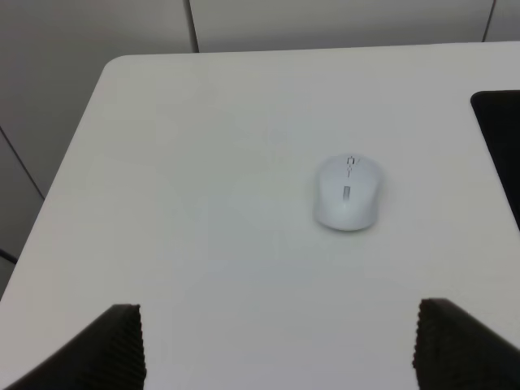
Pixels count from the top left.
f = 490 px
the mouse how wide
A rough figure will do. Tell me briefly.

Just about 60 mm.

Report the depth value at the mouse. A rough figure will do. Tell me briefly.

About 485 mm from the camera.

